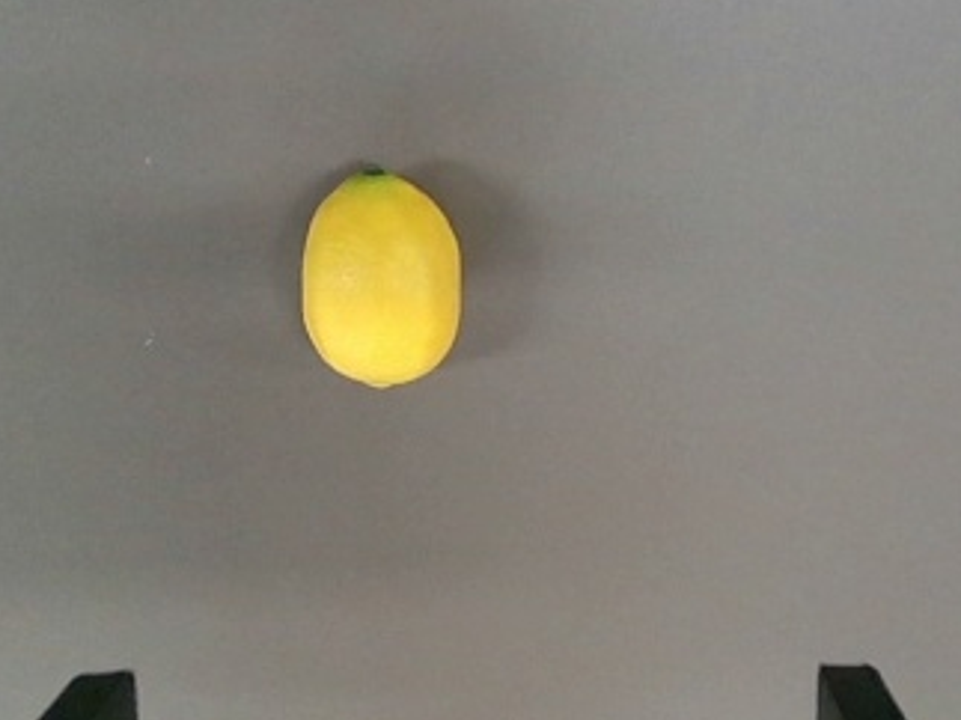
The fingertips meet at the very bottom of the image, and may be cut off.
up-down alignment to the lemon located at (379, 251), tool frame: up by 3.5 centimetres
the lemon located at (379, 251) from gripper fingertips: 28.2 centimetres
